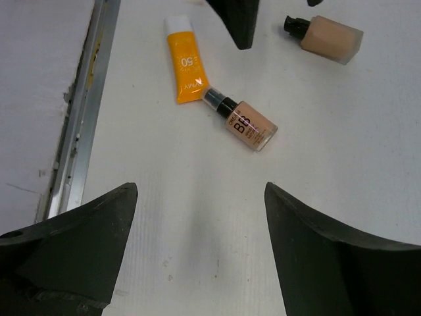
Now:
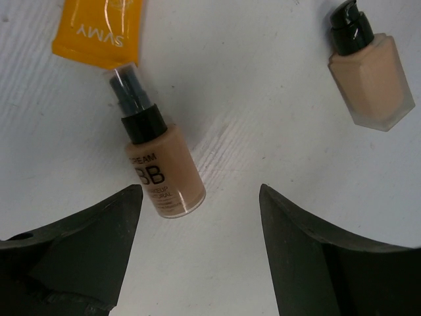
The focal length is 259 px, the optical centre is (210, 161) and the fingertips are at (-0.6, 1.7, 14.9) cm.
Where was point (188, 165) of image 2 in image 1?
[257, 114]
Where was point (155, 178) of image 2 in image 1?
[240, 129]
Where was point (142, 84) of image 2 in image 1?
[217, 92]
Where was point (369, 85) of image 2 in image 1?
[325, 38]
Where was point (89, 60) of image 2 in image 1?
[192, 98]
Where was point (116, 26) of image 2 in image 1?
[197, 78]
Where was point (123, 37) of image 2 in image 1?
[201, 80]
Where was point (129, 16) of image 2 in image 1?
[200, 72]
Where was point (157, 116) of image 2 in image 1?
[231, 100]
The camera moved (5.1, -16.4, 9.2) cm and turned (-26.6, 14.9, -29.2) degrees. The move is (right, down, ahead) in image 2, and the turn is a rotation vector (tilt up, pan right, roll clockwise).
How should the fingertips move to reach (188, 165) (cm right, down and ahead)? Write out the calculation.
Match in image 1: (257, 114)
Lens distortion: small
Corrected for the turn = (257, 114) rotated by (26.6, -14.9, 29.2) degrees = (247, -5)
Disparity in y = -5 - 165 = -170 px
Pixels from centre = -5 - 161 = -166 px
Depth = (focal length * move down - pixels from centre * move ahead) / disparity = (259 * (-16.4) - (-166) * 9.2) / (-170) = (-4247.6 - (-1527.2)) / (-170) = -2720.4 / (-170) = 16.0 cm
Right of the camera = (x - centre x) * depth / focal length = (188 - 210) * 16.0 / 259 = -1.4 cm
Down from the camera = (y - centre y) * depth / focal length = (165 - 161) * 16.0 / 259 = 0.2 cm
Offset = (right, down, depth) - fingertips = (-1.4, 0.2, 16.0) - (-0.6, 1.7, 14.9) = (-0.8, -1.5, 1.1) cm
Between the fingers? no
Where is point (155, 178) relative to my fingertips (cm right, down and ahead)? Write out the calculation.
Match in image 1: (240, 129)
Lens distortion: small
Corrected for the turn = (240, 129) rotated by (26.6, -14.9, 29.2) degrees = (221, 0)
Disparity in y = 0 - 178 = -178 px
Pixels from centre = 0 - 161 = -161 px
Depth = (focal length * move down - pixels from centre * move ahead) / disparity = (259 * (-16.4) - (-161) * 9.2) / (-178) = (-4247.6 - (-1481.2)) / (-178) = -2766.4 / (-178) = 15.5 cm
Right of the camera = (x - centre x) * depth / focal length = (155 - 210) * 15.5 / 259 = -3.3 cm
Down from the camera = (y - centre y) * depth / focal length = (178 - 161) * 15.5 / 259 = 1.0 cm
Offset = (right, down, depth) - fingertips = (-3.3, 1.0, 15.5) - (-0.6, 1.7, 14.9) = (-2.7, -0.7, 0.6) cm
Between the fingers? maybe
